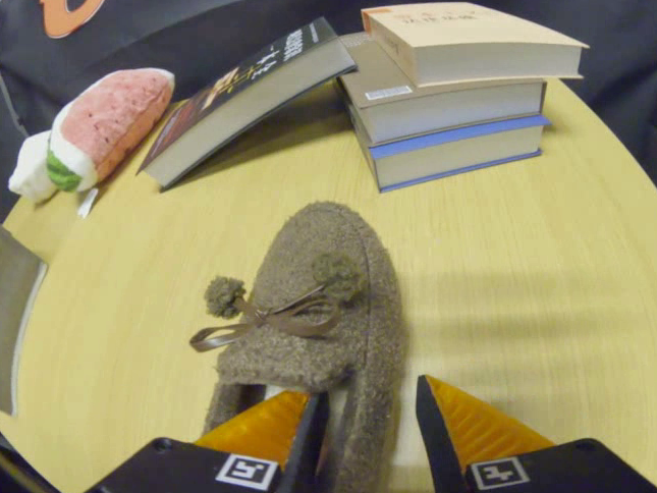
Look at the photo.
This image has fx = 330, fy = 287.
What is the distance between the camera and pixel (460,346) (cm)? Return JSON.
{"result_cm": 17.1}

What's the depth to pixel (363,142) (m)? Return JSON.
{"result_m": 0.289}

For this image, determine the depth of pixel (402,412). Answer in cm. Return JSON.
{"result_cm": 15.3}

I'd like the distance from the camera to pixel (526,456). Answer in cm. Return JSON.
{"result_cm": 5.6}

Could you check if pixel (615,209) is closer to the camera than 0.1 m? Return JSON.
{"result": false}

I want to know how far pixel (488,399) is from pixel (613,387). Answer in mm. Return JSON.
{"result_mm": 83}

